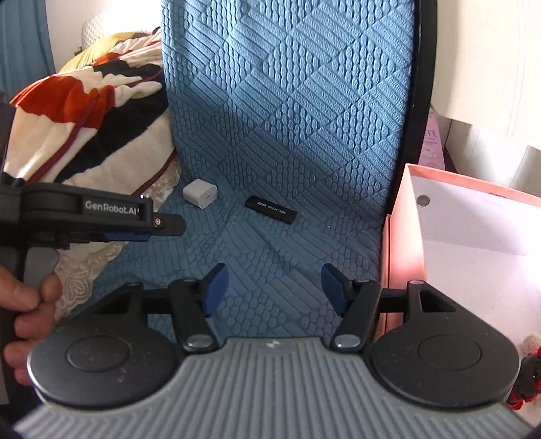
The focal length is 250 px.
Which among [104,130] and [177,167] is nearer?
[104,130]

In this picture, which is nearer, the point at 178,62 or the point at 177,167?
the point at 178,62

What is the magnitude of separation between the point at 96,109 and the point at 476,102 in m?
0.503

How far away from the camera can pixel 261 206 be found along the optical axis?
38.3 cm

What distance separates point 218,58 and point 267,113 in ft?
0.351

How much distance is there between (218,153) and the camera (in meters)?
0.376

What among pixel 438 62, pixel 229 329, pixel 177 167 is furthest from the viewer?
pixel 177 167

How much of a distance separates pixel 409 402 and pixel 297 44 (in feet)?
1.061

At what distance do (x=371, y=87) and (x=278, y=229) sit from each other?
0.791ft

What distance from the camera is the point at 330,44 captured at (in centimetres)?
24.0

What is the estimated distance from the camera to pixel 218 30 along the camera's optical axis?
10.62 inches

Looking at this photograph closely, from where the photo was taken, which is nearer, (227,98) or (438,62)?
(438,62)

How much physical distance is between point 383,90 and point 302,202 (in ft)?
0.642

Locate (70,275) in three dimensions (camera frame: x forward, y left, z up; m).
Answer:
(0.276, 0.307, -0.098)

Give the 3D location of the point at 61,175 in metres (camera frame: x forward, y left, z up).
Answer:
(0.246, 0.289, 0.047)

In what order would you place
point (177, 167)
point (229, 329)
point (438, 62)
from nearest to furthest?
point (438, 62) < point (229, 329) < point (177, 167)

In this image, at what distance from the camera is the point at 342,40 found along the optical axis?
0.761 feet

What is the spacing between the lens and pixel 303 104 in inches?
11.67

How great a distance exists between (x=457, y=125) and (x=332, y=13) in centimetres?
117.9

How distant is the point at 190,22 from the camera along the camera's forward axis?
270mm

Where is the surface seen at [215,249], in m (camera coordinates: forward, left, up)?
(0.371, 0.091, -0.059)

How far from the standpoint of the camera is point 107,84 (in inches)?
12.34

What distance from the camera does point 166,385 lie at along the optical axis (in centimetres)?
4.0
